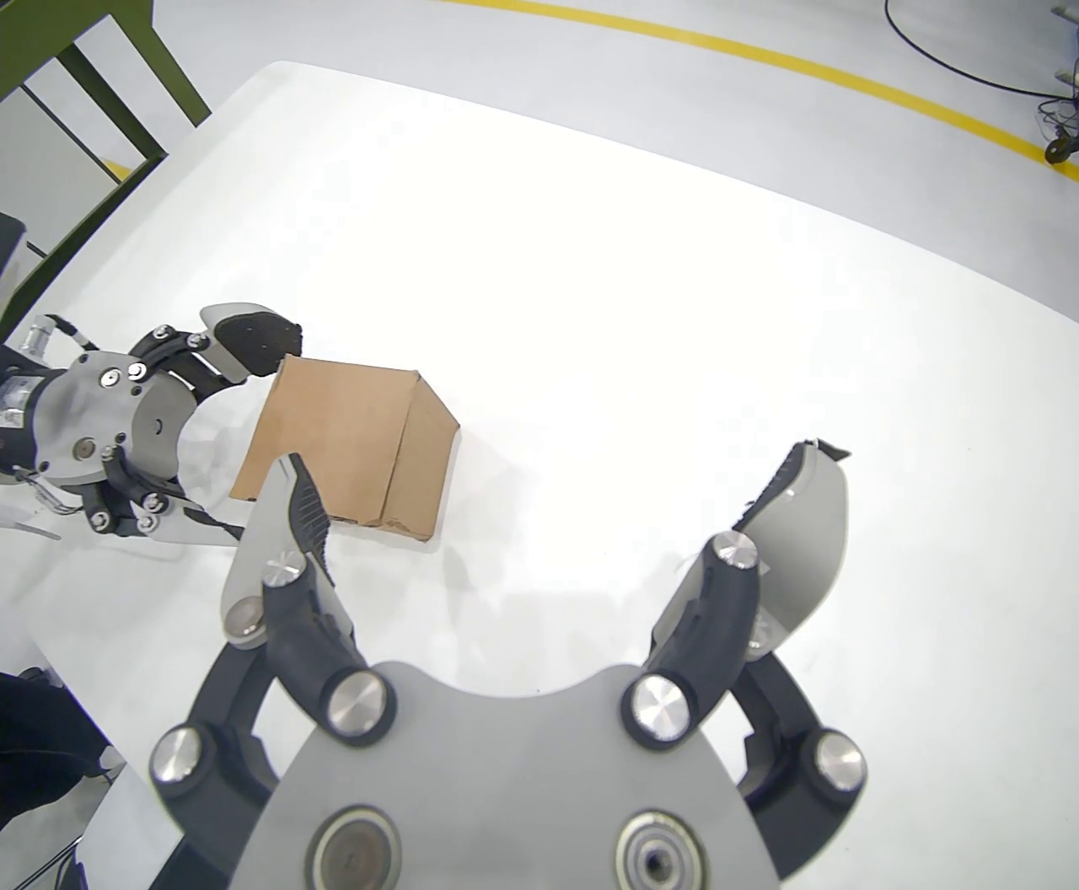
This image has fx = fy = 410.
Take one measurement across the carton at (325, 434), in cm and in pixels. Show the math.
Physical span: about 10.7 cm
Edge pixels: (257, 419), (449, 463)
Apparent span = sqrt((449 - 257)^2 + (463 - 419)^2) = 197 px
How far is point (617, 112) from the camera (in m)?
1.274
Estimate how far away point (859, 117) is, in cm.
115.8
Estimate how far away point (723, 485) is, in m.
0.249
